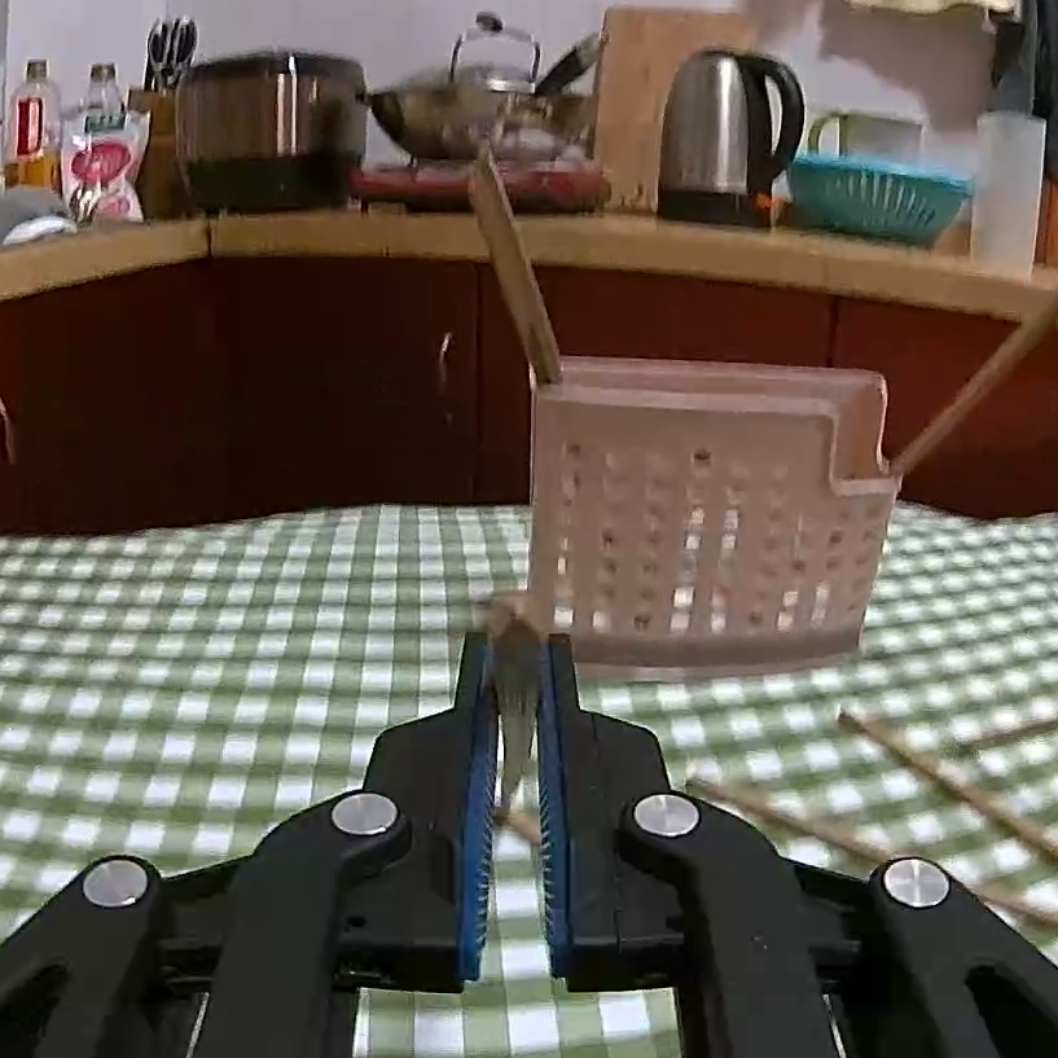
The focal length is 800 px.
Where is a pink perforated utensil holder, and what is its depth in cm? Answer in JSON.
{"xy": [709, 506], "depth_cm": 35.7}
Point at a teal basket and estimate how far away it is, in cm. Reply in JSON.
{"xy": [838, 191], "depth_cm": 96.0}
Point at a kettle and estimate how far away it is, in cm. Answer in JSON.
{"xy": [723, 144], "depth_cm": 89.7}
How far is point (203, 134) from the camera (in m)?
0.959
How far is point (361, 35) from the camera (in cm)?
131.5
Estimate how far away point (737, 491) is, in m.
0.357
